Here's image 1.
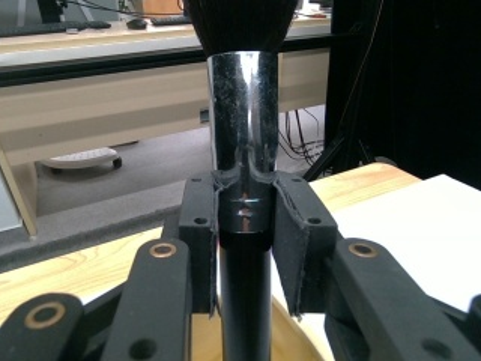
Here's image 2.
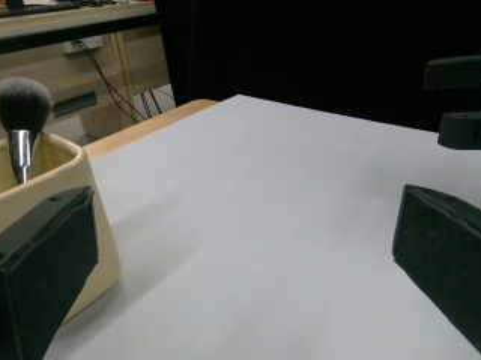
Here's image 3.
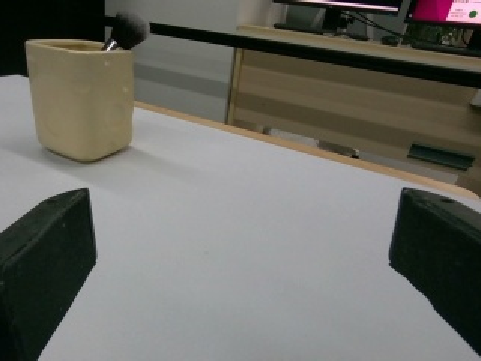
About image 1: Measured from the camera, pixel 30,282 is 1 foot away.
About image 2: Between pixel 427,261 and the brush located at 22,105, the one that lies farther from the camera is the brush located at 22,105.
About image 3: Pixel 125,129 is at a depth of 1 foot.
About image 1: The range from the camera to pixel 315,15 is 5 feet.
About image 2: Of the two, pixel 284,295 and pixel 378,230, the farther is pixel 378,230.
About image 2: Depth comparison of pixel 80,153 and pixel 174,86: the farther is pixel 174,86.
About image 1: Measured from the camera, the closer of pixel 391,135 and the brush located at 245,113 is the brush located at 245,113.
